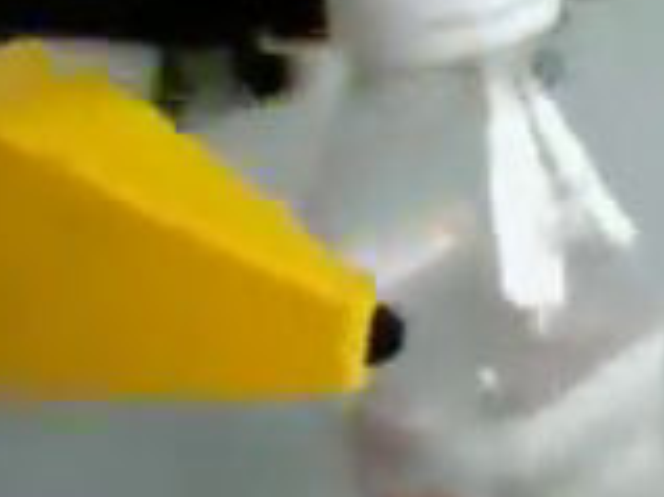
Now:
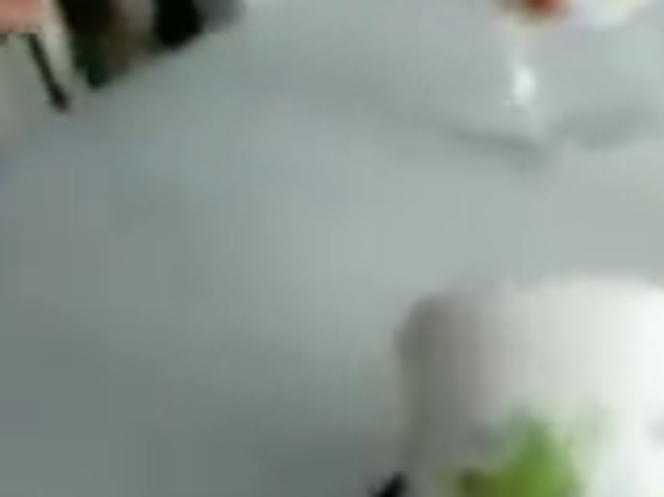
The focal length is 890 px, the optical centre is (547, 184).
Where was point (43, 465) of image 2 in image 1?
out of view
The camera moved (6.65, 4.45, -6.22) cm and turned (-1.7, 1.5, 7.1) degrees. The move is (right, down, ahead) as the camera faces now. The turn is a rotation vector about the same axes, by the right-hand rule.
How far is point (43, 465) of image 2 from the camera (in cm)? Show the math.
In image 1: out of view, so can't triangulate
Depth by eye ≈ 25.1 cm
